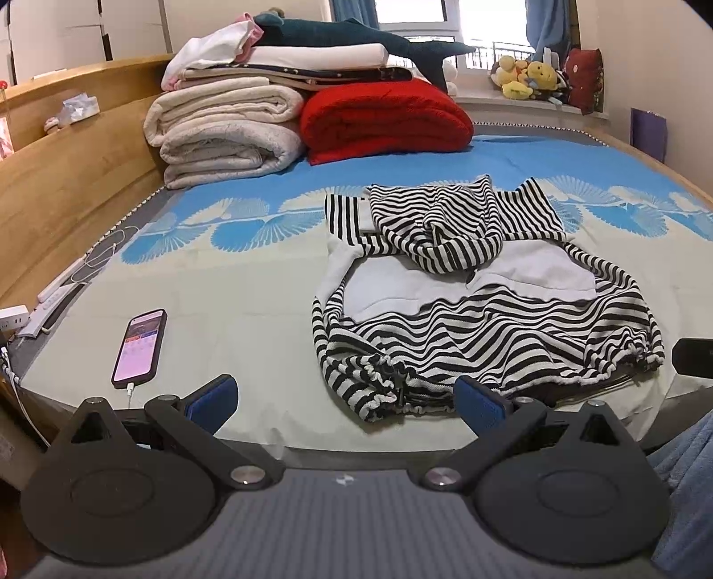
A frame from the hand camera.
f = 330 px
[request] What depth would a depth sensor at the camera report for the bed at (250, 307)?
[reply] 498 mm
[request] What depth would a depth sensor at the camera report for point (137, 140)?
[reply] 986 mm
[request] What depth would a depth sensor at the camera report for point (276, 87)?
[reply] 960 mm
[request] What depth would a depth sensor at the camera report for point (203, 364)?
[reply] 417 mm
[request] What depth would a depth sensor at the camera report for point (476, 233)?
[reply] 493 mm
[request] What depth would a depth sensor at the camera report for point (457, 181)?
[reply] 796 mm
